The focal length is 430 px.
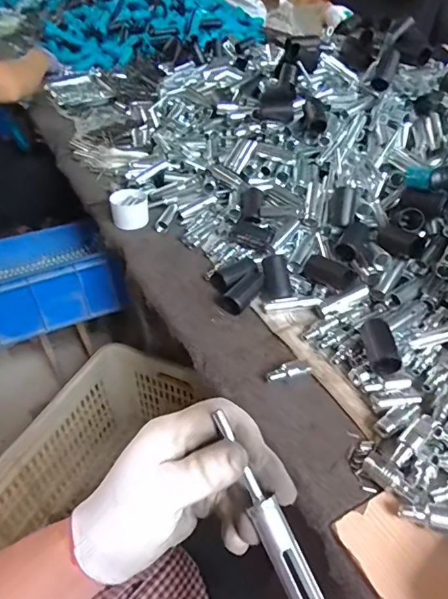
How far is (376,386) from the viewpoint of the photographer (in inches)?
19.50

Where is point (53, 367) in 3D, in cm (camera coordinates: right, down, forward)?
(-49.3, 19.5, 124.7)

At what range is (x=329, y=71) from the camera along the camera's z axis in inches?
32.23

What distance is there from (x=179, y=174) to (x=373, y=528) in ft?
2.24

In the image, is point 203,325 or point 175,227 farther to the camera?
point 175,227

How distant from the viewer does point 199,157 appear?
901 millimetres

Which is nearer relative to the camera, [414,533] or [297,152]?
[414,533]

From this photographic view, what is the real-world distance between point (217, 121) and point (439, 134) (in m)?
0.43

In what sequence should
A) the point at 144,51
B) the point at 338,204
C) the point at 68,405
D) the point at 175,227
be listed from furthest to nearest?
the point at 144,51
the point at 68,405
the point at 175,227
the point at 338,204

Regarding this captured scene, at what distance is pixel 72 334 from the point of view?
1.26m

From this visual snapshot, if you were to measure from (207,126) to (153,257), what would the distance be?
14.92 inches

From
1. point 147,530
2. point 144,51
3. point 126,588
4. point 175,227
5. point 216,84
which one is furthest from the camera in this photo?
point 144,51

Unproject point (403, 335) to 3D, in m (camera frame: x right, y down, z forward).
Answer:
(0.222, 0.044, 0.545)

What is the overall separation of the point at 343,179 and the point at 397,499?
0.48 meters

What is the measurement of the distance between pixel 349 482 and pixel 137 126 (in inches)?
36.83

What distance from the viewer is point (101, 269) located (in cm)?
89.8

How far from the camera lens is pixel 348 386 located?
512mm

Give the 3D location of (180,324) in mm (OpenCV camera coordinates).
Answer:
(-61, 35, 604)

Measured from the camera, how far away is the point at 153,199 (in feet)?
2.65

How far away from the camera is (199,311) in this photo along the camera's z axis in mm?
621

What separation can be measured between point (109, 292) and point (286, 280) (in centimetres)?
46.7

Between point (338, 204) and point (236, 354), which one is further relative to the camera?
point (338, 204)

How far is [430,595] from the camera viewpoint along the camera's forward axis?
35.2 centimetres
